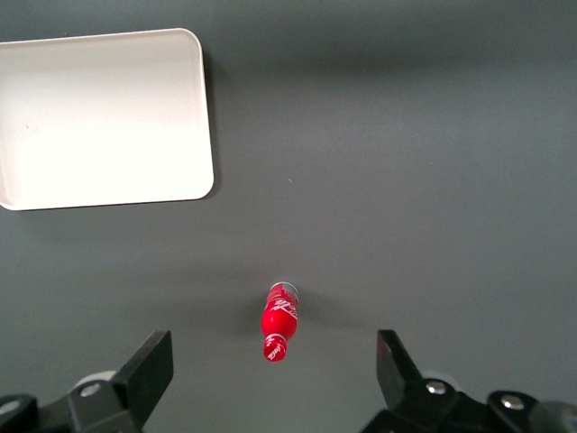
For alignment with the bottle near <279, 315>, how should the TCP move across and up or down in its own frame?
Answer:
left: 11 millimeters / down: 124 millimeters
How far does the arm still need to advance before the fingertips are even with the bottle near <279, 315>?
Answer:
about 313 millimeters
